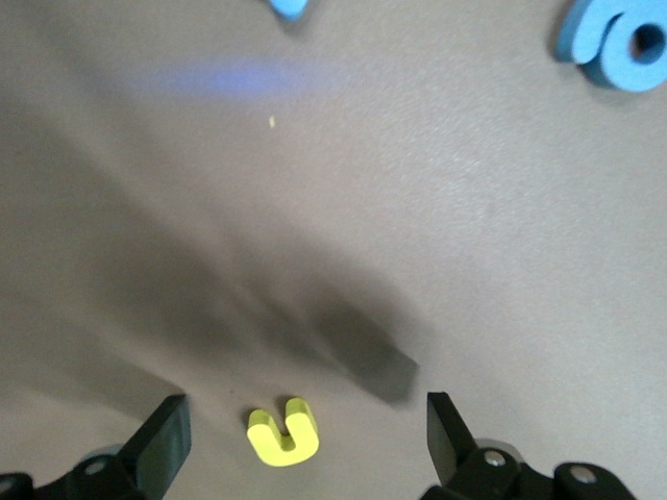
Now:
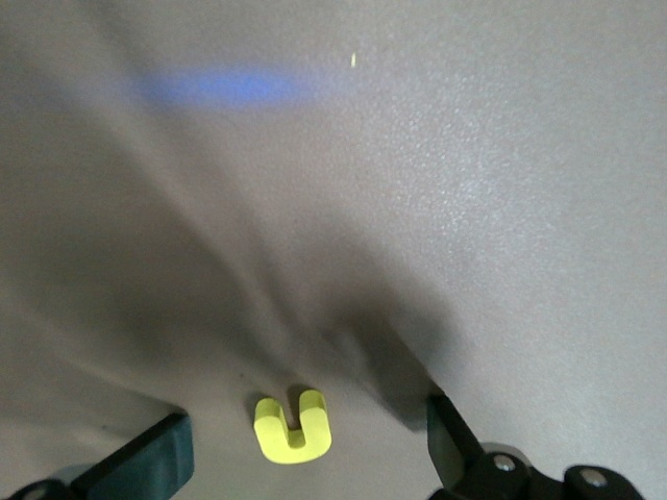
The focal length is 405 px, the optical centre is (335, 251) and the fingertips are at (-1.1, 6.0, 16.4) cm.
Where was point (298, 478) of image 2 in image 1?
[291, 478]
